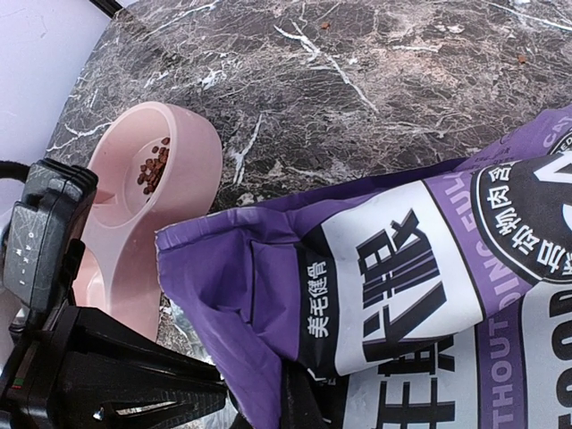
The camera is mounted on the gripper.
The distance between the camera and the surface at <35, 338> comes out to 10 cm.
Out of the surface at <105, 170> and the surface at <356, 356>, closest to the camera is the surface at <356, 356>.
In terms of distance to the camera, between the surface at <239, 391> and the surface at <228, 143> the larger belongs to the surface at <228, 143>.
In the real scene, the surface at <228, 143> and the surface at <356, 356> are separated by 24 cm, point to point.
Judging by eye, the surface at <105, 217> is 27 cm from the camera.
